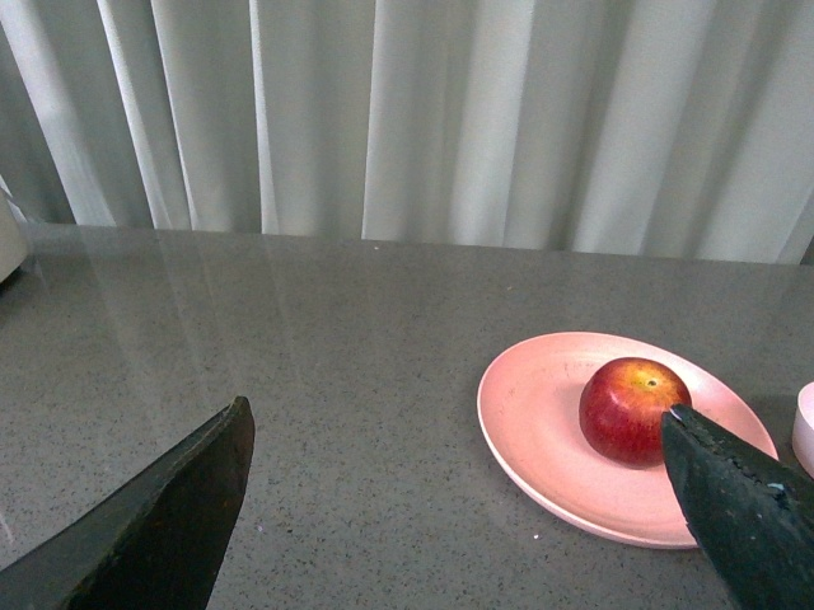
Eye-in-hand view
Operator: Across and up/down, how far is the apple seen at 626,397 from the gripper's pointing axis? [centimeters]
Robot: The alignment correction needed for the apple seen at 626,397 in the end effector's frame is 14.9 cm right and 16.5 cm down.
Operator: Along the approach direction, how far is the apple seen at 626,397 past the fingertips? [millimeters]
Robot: Around 206 mm to go.
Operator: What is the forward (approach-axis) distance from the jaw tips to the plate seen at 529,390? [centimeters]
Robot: I'd say 28.3 cm.
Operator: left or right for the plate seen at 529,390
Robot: Pretty sure it's right.
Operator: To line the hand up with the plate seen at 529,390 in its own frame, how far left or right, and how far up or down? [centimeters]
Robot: It's 10.3 cm right and 22.1 cm down in the gripper's frame.
